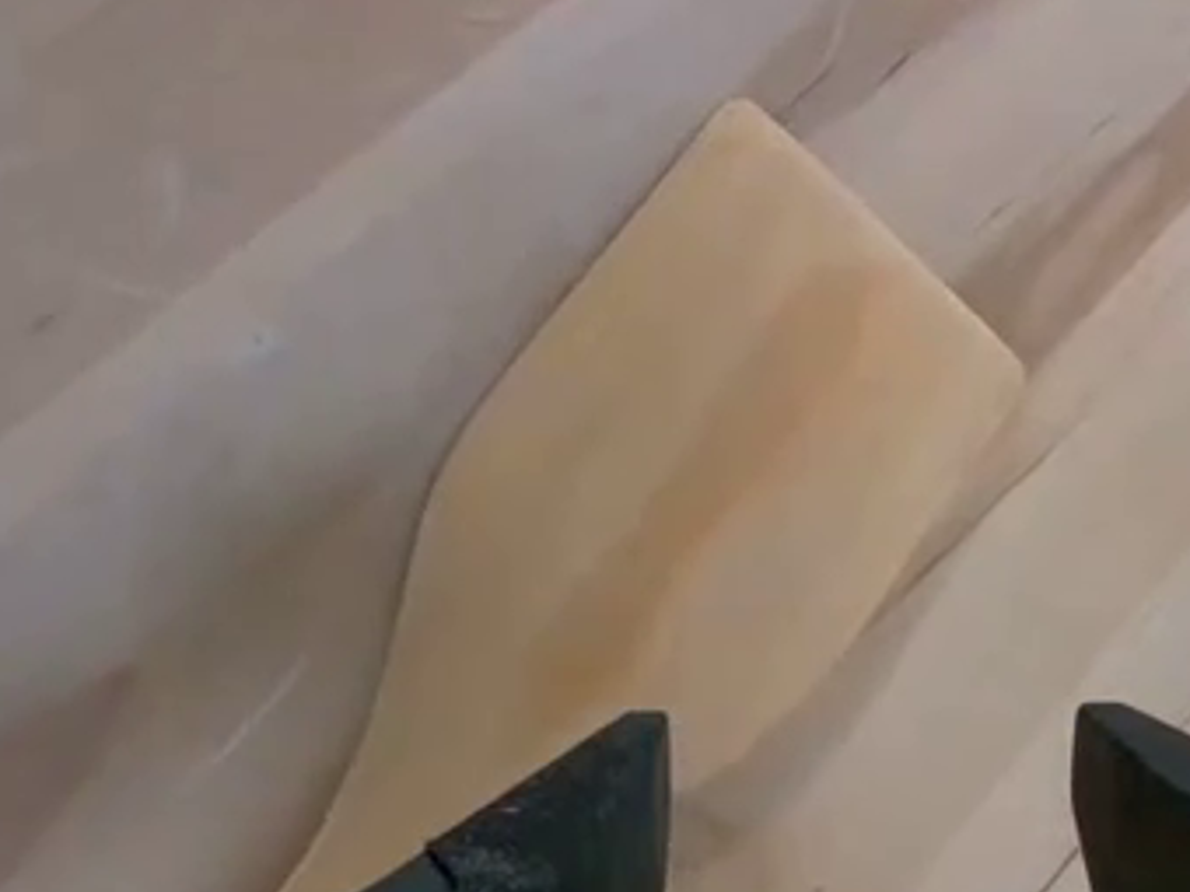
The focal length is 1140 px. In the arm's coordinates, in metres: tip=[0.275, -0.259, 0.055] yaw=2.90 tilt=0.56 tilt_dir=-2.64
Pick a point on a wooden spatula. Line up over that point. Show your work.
Wooden spatula: pixel (733, 425)
Spot straight below the gripper: (654, 703)
Error right in the picture ≈ 0.011 m
Error up in the picture ≈ 0.040 m
Picture right, in the arm's axes = (cos(yaw), sin(yaw)) = (cos(2.90), sin(2.90)) = (-0.971, 0.239)
Picture up, in the arm's axes = (-sin(yaw), cos(yaw)) = (-0.239, -0.971)
Move = error right × picture right + error up × picture up = 0.011 × (-0.971, 0.239) + 0.040 × (-0.239, -0.971) = (-0.020, -0.036) m
Goal = tip + move = (0.275, -0.259) + (-0.020, -0.036) = (0.255, -0.295) m
Distance to move = √((-0.020)² + (-0.036)²) = 0.041 m
Already lined up (within 0.02 m)? 0.041 ≥ 0.02, so no
